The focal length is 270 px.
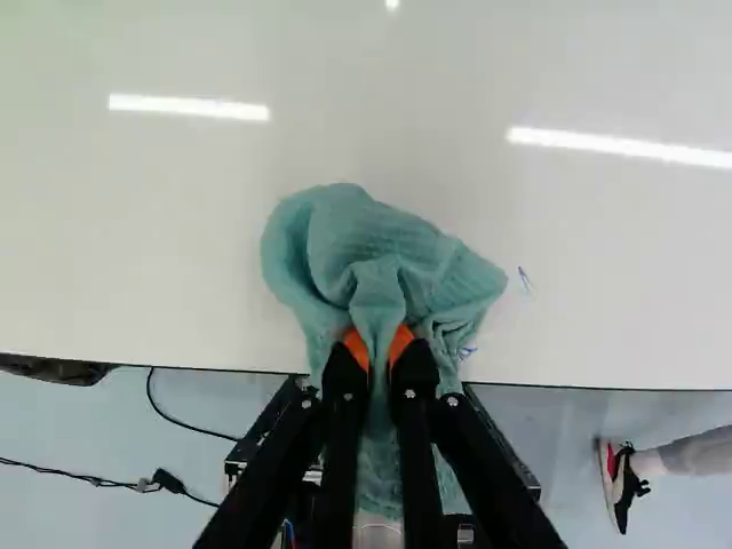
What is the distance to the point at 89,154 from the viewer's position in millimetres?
196

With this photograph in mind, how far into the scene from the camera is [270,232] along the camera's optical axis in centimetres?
18.9

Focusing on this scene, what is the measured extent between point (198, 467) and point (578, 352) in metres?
1.362

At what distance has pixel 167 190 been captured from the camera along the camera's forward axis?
0.199 metres

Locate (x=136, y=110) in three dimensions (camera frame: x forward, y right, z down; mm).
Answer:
(193, -174, -127)

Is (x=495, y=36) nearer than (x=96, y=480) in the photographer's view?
Yes

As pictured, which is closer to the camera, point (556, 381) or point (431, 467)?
point (431, 467)

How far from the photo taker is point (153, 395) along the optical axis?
3.323 ft

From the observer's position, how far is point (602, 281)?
0.686 feet

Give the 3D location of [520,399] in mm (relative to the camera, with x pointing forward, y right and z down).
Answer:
(1012, 540, 428)

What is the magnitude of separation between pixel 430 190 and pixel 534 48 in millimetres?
123

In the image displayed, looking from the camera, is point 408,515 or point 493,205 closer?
point 408,515

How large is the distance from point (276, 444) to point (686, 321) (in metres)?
0.312

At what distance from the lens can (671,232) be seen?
20.5cm

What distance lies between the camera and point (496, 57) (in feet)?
0.624

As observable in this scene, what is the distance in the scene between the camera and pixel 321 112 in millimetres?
194

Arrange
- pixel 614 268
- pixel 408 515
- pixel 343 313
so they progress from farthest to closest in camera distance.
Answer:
pixel 614 268 → pixel 343 313 → pixel 408 515

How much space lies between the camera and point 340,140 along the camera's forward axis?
196mm

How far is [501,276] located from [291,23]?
23.3 cm

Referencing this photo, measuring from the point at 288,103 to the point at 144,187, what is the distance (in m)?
0.123

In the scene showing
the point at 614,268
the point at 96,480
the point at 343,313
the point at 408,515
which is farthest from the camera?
the point at 96,480

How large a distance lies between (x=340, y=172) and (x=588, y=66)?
19.5 centimetres

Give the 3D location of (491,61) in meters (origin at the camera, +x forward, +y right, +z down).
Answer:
(0.191, 0.082, -0.159)
